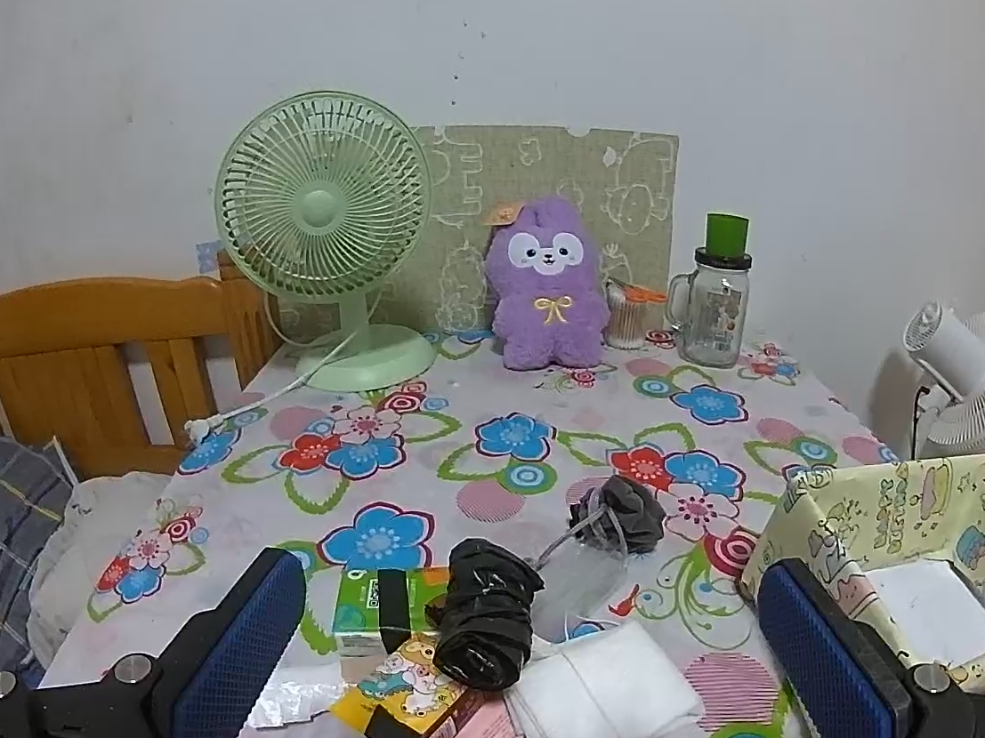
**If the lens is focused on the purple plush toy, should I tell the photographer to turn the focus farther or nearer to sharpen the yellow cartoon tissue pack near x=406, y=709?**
nearer

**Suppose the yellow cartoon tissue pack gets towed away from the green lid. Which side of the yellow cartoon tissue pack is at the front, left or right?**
left

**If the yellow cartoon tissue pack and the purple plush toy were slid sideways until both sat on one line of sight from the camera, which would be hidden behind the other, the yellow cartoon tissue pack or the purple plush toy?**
the purple plush toy

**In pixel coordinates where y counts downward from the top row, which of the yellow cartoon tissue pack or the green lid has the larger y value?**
the yellow cartoon tissue pack

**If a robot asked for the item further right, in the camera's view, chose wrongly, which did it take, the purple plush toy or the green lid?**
the purple plush toy

